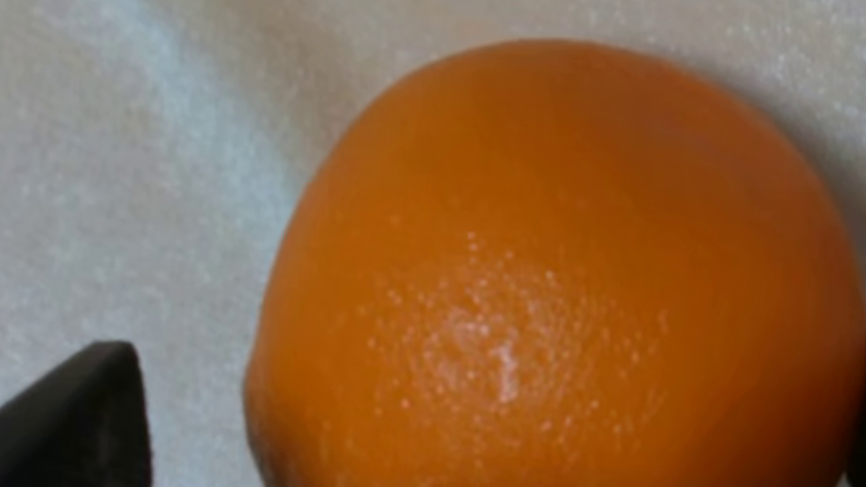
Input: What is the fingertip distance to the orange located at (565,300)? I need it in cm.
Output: approx 3.0 centimetres
